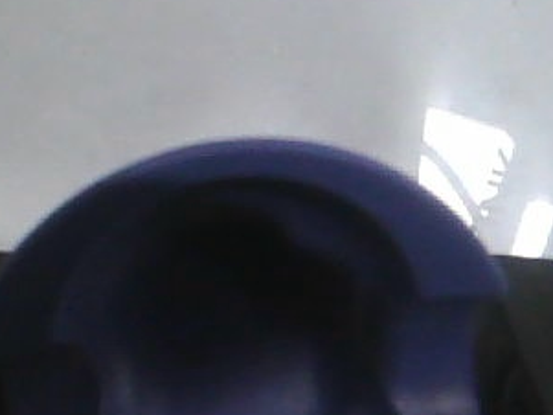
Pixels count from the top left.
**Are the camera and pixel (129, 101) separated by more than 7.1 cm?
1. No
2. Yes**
2

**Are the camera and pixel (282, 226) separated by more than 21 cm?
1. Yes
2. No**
2

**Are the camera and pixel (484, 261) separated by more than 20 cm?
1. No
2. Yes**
1

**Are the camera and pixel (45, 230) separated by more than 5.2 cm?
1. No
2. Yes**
2

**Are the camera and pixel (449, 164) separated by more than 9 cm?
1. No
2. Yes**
2

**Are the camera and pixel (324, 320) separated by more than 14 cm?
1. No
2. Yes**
1

